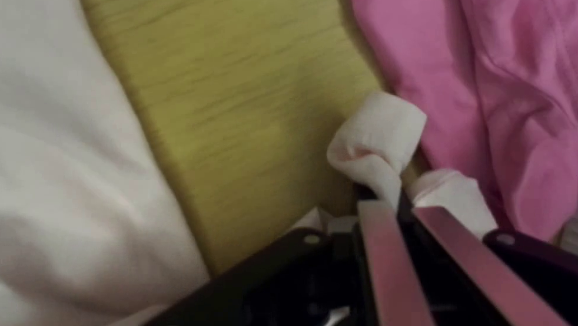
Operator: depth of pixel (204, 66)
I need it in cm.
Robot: 16.7 centimeters
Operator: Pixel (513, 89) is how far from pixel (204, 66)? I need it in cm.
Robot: 12.7 centimeters
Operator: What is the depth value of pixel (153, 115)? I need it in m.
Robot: 0.168 meters
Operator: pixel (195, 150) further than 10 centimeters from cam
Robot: yep
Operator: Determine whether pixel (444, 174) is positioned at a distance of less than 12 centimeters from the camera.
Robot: nope
